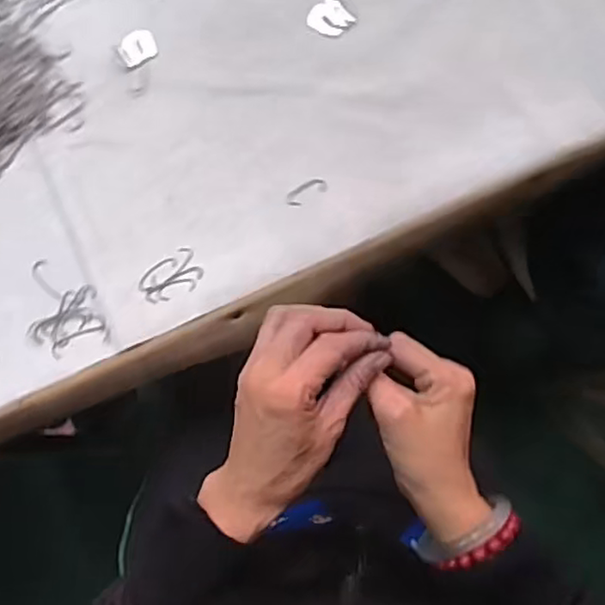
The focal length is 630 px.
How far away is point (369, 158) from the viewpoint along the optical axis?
0.54 meters

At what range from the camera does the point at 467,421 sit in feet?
1.28

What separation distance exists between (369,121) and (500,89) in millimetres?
106

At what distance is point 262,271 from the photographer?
0.52 m

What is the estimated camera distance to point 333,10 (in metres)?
0.58

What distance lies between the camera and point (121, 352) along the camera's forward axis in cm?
50.1

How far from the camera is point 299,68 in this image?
56.6 centimetres

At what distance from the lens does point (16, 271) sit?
0.52m

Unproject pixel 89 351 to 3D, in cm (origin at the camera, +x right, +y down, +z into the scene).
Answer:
(-17.6, 4.2, 50.0)

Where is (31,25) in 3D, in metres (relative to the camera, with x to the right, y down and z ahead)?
(-0.247, -0.246, 0.565)

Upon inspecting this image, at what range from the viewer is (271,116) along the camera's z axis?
557 millimetres

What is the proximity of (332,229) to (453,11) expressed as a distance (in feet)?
0.70

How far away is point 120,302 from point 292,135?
0.20m

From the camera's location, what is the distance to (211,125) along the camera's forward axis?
0.56m

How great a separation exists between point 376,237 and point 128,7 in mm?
304

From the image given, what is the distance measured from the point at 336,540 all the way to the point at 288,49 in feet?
1.35

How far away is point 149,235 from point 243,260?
0.08 metres

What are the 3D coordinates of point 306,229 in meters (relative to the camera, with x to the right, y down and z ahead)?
(-0.001, -0.058, 0.532)
